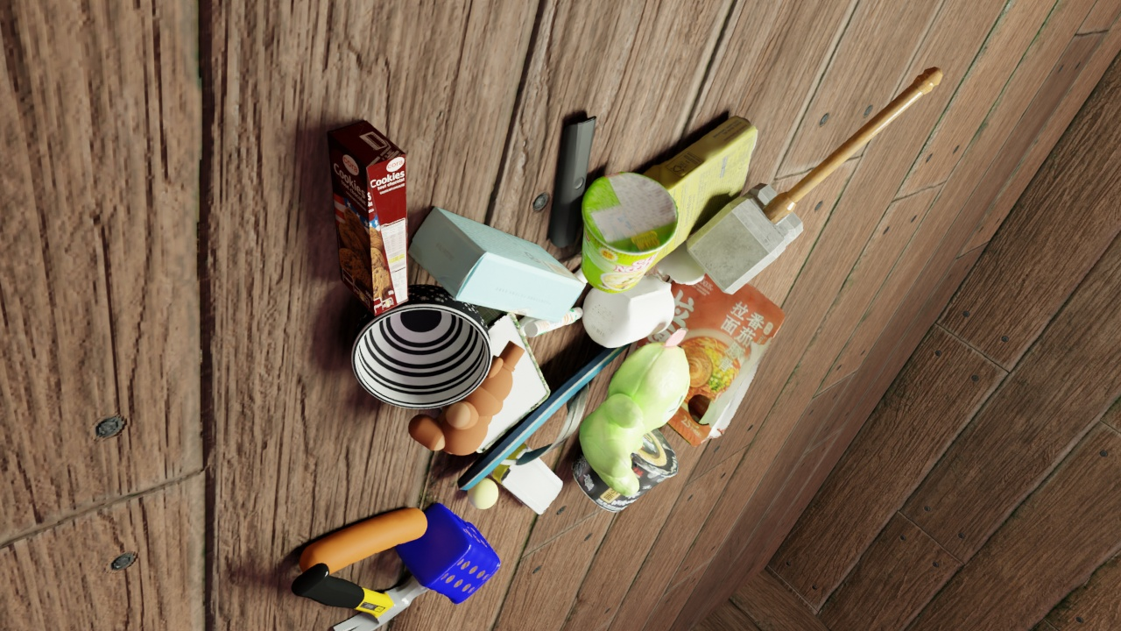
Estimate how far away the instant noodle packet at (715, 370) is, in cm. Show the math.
Edge pixels: (750, 285), (675, 430)
True size across the view ≈ 22.0 cm
Size in the image = √((750 - 675)² + (430 - 285)²) = 163 px
Focal length ≈ 800 px
Depth = focal length · true size / size in the image = 800 · 22.0 / 163 = 108.0 cm
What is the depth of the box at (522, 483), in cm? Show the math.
Edge pixels: (501, 462), (549, 506)
True size across the view ≈ 9.1 cm
Size in the image = √((549 - 501)² + (506 - 462)²) = 65 px
Depth = focal length · true size / size in the image = 800 · 9.1 / 65 = 112.0 cm
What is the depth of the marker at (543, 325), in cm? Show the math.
Edge pixels: (524, 334), (586, 279)
True size across the view ≈ 9.2 cm
Size in the image = √((586 - 524)² + (334 - 279)²) = 83 px
Depth = focal length · true size / size in the image = 800 · 9.2 / 83 = 88.7 cm
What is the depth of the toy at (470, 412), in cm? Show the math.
Edge pixels: (413, 439), (524, 351)
True size across the view ≈ 13.7 cm
Size in the image = √((524 - 413)² + (439 - 351)²) = 142 px
Depth = focal length · true size / size in the image = 800 · 13.7 / 142 = 77.2 cm
